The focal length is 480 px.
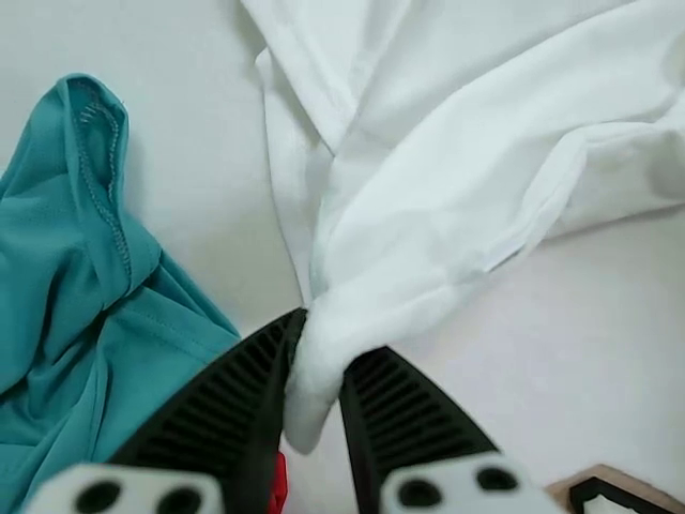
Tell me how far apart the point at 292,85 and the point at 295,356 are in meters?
0.135

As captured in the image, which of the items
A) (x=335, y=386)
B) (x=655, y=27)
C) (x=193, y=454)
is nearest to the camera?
(x=193, y=454)

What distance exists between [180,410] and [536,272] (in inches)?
6.81

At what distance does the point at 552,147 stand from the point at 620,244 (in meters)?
0.061

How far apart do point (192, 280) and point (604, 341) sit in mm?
196

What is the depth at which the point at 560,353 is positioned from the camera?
0.224 meters

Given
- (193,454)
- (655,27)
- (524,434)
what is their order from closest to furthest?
(193,454) → (655,27) → (524,434)

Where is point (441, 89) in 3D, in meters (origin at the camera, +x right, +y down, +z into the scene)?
(0.039, -0.066, 0.192)

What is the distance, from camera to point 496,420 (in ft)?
0.770

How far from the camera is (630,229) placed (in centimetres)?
20.9

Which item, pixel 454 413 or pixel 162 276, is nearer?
pixel 454 413

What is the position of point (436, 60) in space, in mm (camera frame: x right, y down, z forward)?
(37, -78, 195)

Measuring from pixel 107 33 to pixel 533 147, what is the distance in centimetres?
19.0

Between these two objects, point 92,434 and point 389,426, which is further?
point 92,434

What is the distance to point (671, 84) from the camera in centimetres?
18.3

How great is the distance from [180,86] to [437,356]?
17.2 cm

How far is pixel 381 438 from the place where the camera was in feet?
0.298

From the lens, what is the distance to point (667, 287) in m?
0.212

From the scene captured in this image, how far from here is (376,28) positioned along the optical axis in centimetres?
20.1

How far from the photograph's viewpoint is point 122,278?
0.710 feet

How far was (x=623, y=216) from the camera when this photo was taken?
0.207 m

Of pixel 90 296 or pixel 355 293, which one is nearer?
pixel 355 293

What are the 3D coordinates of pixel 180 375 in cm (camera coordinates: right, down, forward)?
(-7.5, 5.5, 22.3)
